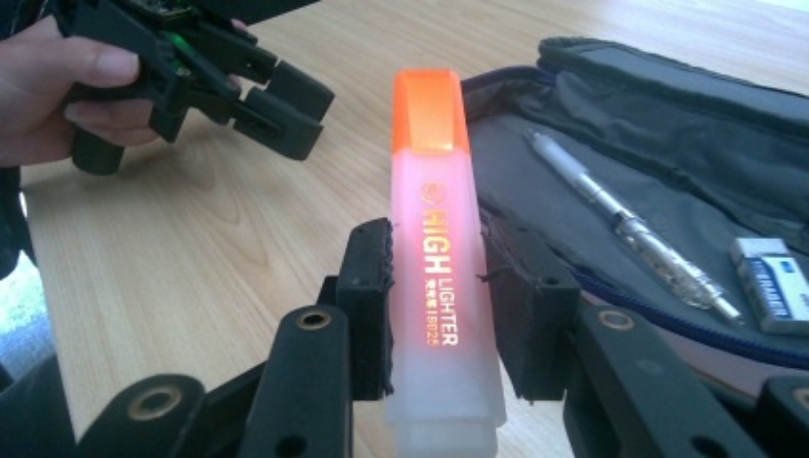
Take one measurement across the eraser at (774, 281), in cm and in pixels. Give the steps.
True span ≈ 4.4 cm
Edge pixels: (756, 238), (797, 335)
Span in the image = √((797 − 756)² + (335 − 238)²) = 105 px
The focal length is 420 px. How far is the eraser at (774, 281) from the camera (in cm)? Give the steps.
Distance = focal length × true span / span in the image = 420 × 4.4 / 105 = 17.6 cm
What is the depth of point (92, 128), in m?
0.22
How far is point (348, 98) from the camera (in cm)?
32.2
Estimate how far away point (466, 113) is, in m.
0.26
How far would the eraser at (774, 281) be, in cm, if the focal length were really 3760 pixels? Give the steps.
Distance = focal length × true span / span in the image = 3760 × 4.4 / 105 = 157.6 cm
